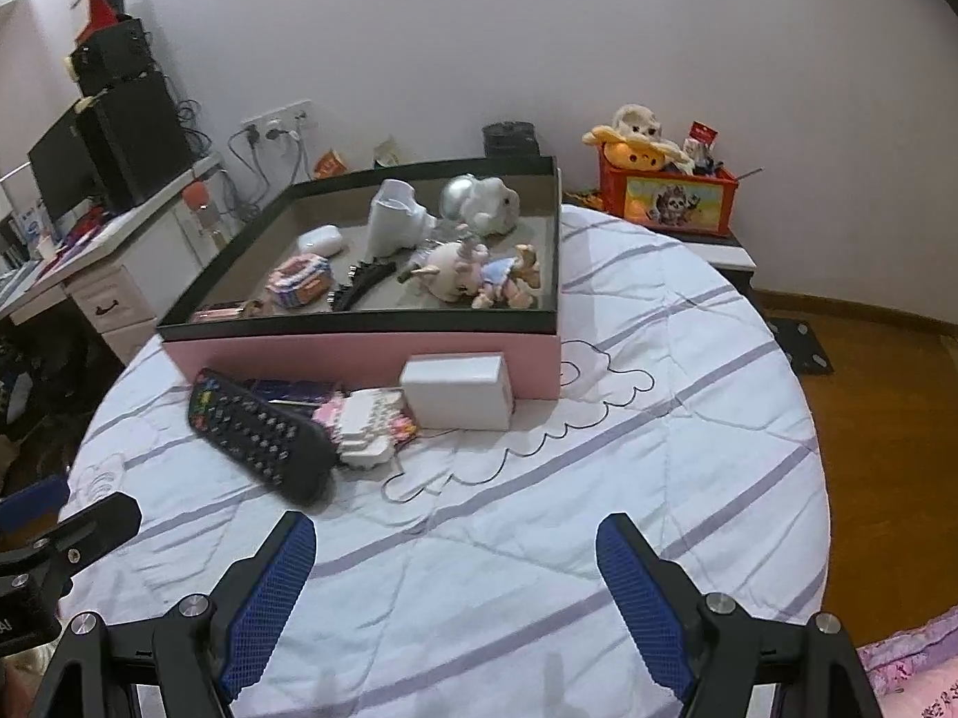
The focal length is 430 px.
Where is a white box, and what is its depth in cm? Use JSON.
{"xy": [458, 394], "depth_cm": 20.4}
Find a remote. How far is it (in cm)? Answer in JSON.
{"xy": [258, 435], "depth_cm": 22.0}
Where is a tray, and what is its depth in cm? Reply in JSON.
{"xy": [365, 349], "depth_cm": 22.7}
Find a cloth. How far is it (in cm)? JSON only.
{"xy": [531, 591], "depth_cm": 16.4}
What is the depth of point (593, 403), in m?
0.221
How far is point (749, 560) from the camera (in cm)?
14.9
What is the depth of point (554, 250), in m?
0.228
